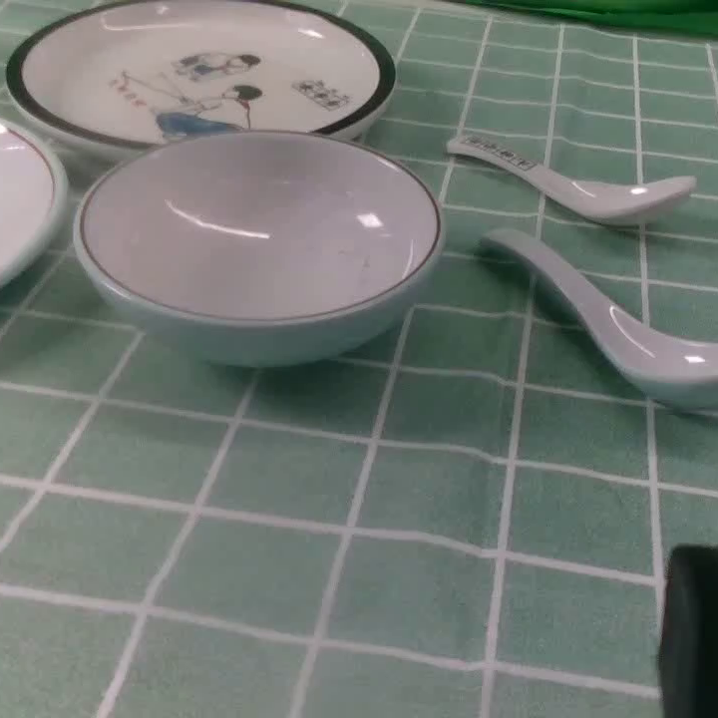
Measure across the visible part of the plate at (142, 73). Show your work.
Actual size: about 18.8 cm
Edges: (9, 90), (389, 55)
Apparent size = sqrt((389 - 9)^2 + (90 - 55)^2) = 382 px
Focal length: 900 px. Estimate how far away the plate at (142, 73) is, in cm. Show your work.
Distance = focal length * actual size / apparent size = 900 * 18.8 / 382 = 44.3 cm
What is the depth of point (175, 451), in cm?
29.9
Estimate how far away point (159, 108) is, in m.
0.461
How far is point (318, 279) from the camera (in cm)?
37.1
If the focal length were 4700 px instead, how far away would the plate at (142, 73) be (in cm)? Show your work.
Distance = focal length * actual size / apparent size = 4700 * 18.8 / 382 = 231.3 cm
